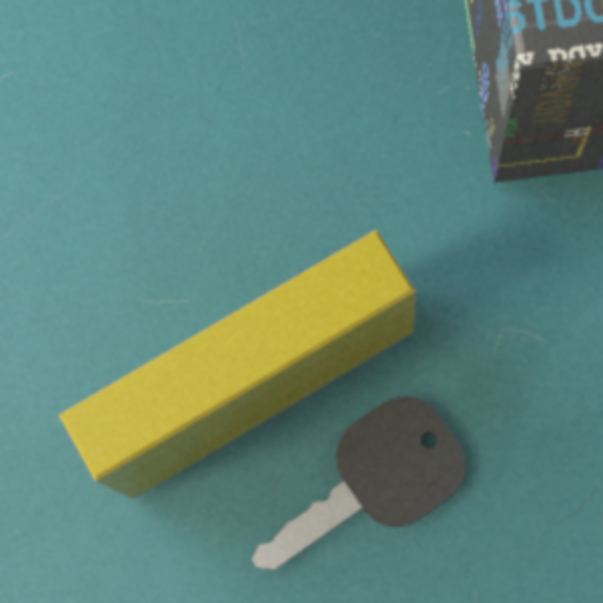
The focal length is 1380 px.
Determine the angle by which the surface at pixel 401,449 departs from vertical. ~90 deg
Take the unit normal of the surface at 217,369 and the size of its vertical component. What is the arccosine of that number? ~0 deg
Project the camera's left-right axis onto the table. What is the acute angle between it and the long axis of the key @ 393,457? ~34 deg
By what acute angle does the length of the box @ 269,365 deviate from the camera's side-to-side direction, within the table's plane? ~30 deg
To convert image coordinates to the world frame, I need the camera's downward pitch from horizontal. ~76 deg
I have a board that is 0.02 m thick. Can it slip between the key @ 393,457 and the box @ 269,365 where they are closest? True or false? false
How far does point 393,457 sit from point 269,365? ~0.05 m
